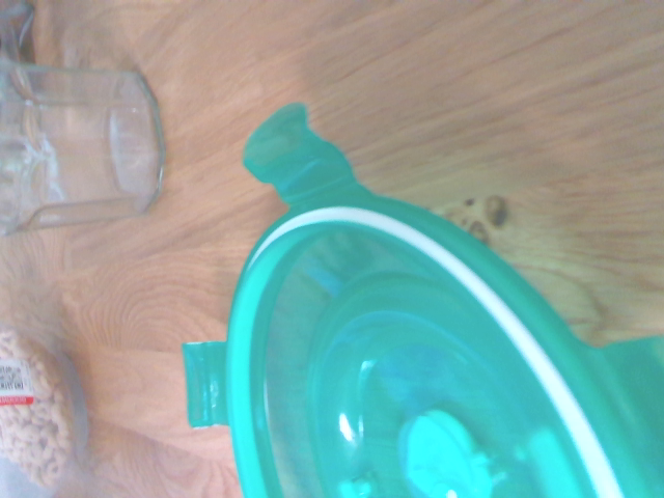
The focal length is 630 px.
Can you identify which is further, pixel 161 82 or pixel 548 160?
pixel 161 82

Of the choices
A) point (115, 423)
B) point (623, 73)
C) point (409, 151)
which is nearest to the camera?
point (623, 73)

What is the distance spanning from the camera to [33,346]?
439mm

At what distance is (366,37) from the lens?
174mm

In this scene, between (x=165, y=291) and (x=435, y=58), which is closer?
(x=435, y=58)

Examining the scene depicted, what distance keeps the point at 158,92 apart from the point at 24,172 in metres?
0.063

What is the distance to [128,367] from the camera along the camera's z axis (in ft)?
1.180

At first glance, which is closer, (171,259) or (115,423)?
(171,259)

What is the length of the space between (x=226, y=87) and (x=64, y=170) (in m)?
0.085

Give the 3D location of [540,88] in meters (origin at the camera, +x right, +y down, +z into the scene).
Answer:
(0.045, -0.034, 0.137)

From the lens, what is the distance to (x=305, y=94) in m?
0.198

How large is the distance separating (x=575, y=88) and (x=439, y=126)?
0.120 ft

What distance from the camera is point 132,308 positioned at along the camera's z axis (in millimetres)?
338

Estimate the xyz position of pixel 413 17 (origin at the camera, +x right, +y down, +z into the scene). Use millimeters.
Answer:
(20, -58, 161)

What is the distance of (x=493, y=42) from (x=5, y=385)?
1.326 feet

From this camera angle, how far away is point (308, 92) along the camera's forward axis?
19.7 centimetres

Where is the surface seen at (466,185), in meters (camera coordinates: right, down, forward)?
(0.033, -0.014, 0.156)

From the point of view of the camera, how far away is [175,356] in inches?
12.14

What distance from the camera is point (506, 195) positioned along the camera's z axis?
14.8 cm

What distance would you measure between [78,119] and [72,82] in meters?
0.017

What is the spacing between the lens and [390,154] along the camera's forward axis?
0.174 m

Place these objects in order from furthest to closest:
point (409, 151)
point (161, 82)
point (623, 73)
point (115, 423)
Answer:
point (115, 423)
point (161, 82)
point (409, 151)
point (623, 73)

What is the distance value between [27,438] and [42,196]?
233mm
